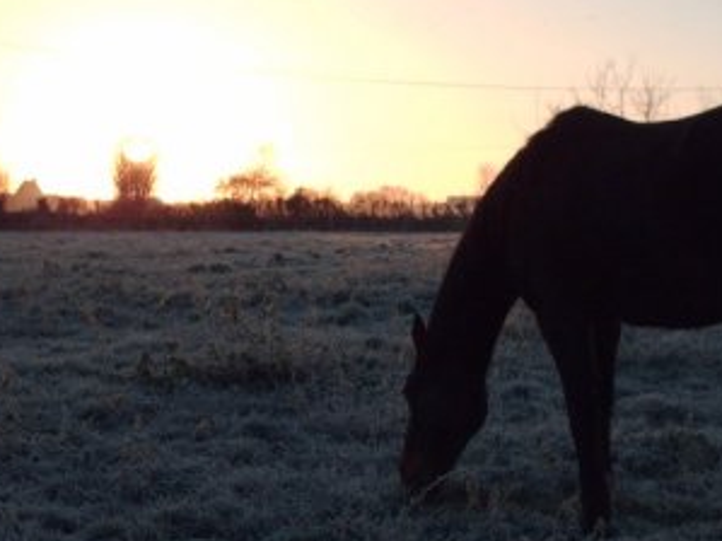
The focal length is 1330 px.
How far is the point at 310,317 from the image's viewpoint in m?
15.6

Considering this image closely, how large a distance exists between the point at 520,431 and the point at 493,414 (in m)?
0.78

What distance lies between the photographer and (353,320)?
15.8m

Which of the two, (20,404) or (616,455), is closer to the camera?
(616,455)

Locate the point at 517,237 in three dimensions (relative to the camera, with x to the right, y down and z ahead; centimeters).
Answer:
(86, -18, 720)

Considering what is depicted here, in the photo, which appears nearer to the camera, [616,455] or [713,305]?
[713,305]

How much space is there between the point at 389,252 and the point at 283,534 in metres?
21.2

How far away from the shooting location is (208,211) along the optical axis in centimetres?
4701

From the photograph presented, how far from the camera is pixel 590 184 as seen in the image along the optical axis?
6.81m

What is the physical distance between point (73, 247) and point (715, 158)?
26.9m

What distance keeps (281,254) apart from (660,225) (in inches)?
816

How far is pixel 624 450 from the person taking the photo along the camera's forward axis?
851 cm

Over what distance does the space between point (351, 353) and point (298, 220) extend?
34107mm

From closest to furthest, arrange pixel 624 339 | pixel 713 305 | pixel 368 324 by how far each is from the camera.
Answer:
pixel 713 305 < pixel 624 339 < pixel 368 324

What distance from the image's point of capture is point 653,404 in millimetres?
10038

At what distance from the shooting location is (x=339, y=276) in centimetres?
2049

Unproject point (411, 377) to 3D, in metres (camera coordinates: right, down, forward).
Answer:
(0.30, 0.63, 7.77)

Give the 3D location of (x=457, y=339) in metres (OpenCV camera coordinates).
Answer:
(0.56, 0.40, 7.70)

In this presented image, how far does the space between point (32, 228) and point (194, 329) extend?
31504 millimetres

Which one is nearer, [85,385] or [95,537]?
[95,537]

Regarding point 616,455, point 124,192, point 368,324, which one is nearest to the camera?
point 616,455

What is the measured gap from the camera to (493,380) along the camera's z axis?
11.3m

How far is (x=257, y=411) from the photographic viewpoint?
9972mm
